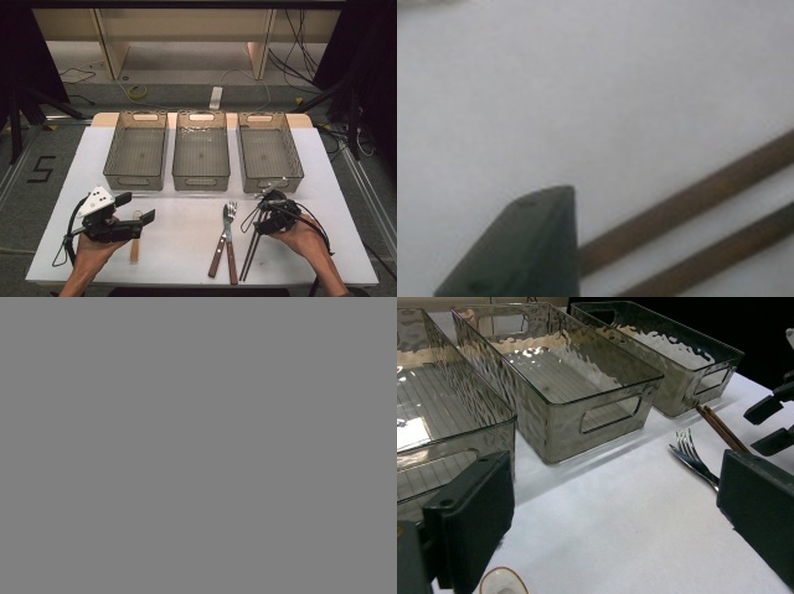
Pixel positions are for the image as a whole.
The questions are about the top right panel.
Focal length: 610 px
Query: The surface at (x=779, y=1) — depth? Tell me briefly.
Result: Around 136 millimeters.
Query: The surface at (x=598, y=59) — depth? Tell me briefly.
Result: Around 136 millimeters.
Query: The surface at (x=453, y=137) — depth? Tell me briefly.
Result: Around 136 millimeters.
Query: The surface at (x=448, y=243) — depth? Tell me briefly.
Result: Around 132 millimeters.
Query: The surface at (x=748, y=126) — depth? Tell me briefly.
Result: Around 132 millimeters.
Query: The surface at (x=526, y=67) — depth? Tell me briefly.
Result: Around 137 millimeters.
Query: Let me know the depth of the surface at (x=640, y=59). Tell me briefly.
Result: Estimated at 136 millimeters.
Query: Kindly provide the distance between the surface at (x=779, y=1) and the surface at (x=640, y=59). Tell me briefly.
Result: Approximately 35 millimeters.
